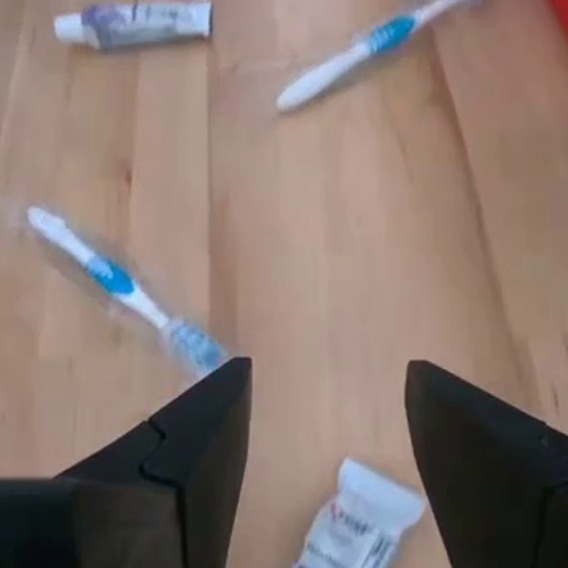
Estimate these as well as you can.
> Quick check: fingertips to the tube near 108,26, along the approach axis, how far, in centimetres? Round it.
approx. 27 cm
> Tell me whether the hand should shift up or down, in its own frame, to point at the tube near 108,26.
up
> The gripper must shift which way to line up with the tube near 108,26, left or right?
left
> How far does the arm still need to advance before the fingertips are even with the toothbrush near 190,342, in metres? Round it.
approx. 0.13 m
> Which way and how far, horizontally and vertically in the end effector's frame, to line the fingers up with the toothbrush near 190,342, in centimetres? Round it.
6 cm to the left, 5 cm down
